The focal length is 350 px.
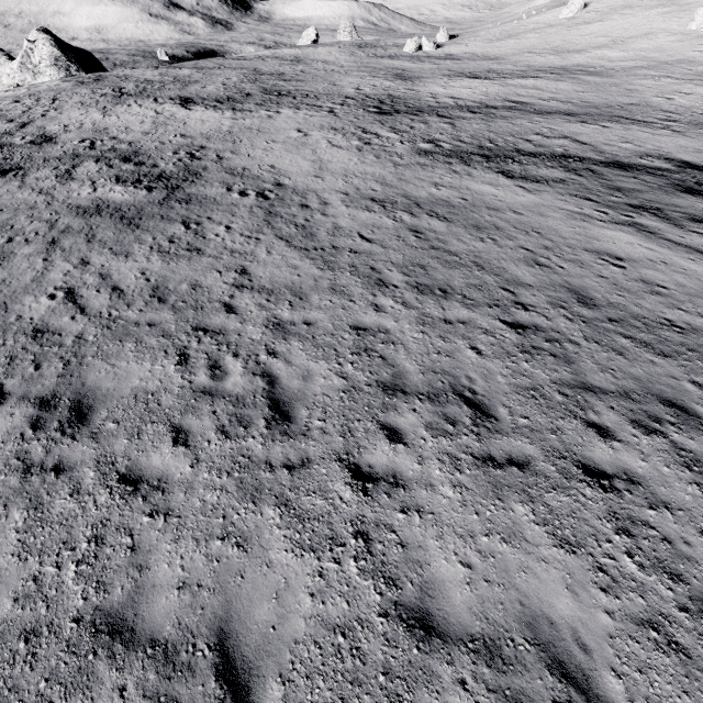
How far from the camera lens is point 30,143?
74.9 feet

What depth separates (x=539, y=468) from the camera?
6328mm

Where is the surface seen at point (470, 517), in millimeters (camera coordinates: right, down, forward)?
(1932, 2698, 5699)

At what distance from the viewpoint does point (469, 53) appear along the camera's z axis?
6300 centimetres

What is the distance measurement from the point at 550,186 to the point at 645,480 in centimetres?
1562

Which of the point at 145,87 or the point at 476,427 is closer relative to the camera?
the point at 476,427

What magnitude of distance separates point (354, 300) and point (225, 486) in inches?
235

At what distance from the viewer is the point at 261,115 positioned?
29406mm

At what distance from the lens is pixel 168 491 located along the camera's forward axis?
6.02m

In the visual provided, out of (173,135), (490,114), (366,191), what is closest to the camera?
(366,191)

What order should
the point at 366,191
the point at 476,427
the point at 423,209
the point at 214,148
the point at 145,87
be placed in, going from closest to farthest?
the point at 476,427 → the point at 423,209 → the point at 366,191 → the point at 214,148 → the point at 145,87

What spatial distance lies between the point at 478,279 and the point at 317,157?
1450 centimetres

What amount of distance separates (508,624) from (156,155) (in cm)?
2610

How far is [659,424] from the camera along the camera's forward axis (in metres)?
7.02

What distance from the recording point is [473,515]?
18.8 feet

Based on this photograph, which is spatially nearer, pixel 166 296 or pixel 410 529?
pixel 410 529

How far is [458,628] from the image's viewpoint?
15.3ft

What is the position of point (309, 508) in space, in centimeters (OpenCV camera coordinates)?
(-70, 259, 582)

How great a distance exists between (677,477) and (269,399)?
7695mm

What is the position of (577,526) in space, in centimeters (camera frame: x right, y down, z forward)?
(360, 279, 560)

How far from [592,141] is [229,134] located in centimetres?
2466

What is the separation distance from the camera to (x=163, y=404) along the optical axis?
7.37m

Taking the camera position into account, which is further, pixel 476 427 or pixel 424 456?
pixel 476 427
